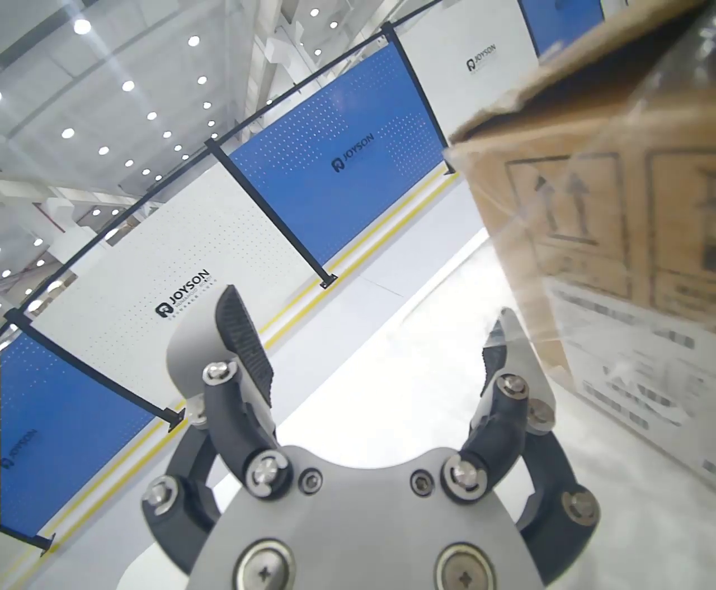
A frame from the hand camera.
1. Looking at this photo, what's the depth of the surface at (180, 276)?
159.2 centimeters.
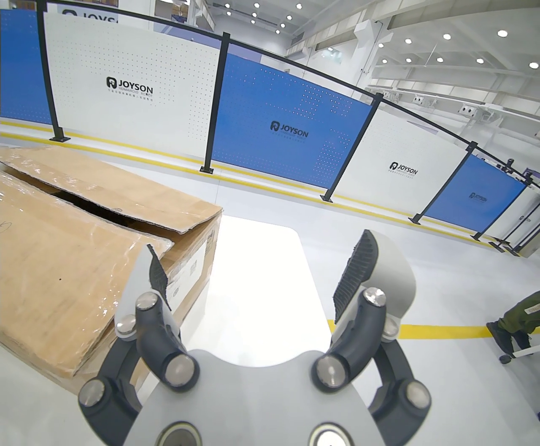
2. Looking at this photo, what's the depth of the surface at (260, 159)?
216.0 centimeters.
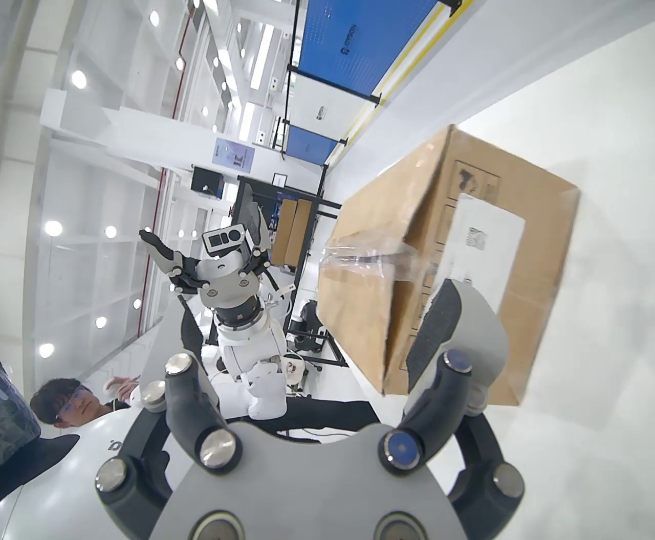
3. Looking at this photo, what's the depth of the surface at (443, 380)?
7.1 centimeters.
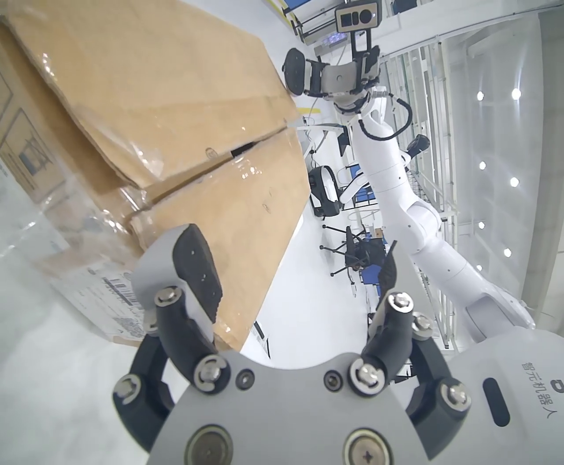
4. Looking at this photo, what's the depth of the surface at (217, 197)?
15.6 centimeters.
